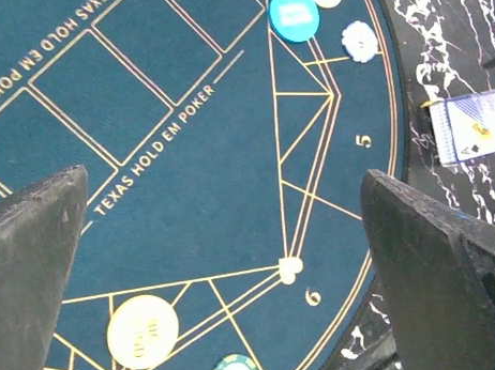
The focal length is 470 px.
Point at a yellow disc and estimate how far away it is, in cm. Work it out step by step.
Location: (143, 332)
Edges: (107, 332), (178, 332)
Size in the image = 178 - 107 = 71 px
Actual size ~ 5.1 cm
Distance = focal length * actual size / size in the image = 470 * 5.1 / 71 = 33.8 cm
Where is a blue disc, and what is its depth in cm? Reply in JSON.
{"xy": [294, 14], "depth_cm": 41.5}
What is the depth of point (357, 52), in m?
0.44
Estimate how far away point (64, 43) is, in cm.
33.7
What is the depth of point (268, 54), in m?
0.40
